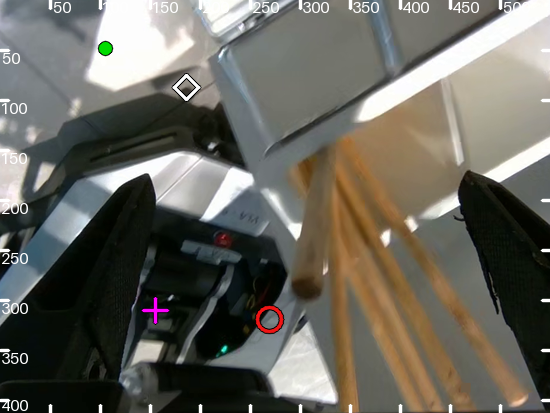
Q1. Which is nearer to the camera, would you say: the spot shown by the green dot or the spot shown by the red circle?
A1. the spot shown by the green dot

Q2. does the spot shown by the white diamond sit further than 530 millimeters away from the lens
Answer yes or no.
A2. yes

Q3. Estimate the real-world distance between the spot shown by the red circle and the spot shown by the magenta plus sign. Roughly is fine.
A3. 224 millimeters

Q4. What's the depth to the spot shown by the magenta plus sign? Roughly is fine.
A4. 762 millimeters

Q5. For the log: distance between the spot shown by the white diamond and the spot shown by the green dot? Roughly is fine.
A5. 144 millimeters

